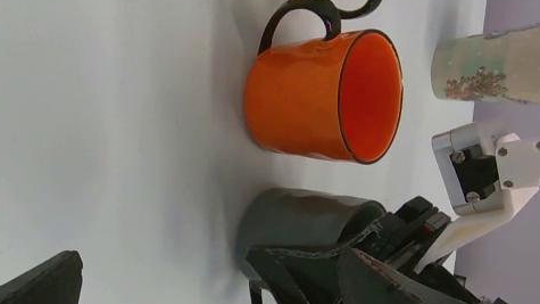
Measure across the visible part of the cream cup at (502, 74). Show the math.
Actual size ≈ 7.9 cm
Endpoints: (502, 32), (502, 101)
Apparent size = 101 − 32 = 69 px
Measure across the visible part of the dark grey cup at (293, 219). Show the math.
Actual size ≈ 9.2 cm
Endpoints: (235, 247), (345, 196)
Apparent size = √((345 − 235)² + (247 − 196)²) = 121 px
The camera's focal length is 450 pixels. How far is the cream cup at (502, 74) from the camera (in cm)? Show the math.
Distance = focal length × actual size ÷ apparent size = 450 × 7.9 ÷ 69 = 51.5 cm
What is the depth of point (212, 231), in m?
0.332
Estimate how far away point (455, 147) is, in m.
0.206
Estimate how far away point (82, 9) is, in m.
0.236
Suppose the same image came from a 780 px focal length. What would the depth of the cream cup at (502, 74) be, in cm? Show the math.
Distance = focal length × actual size ÷ apparent size = 780 × 7.9 ÷ 69 = 89.3 cm
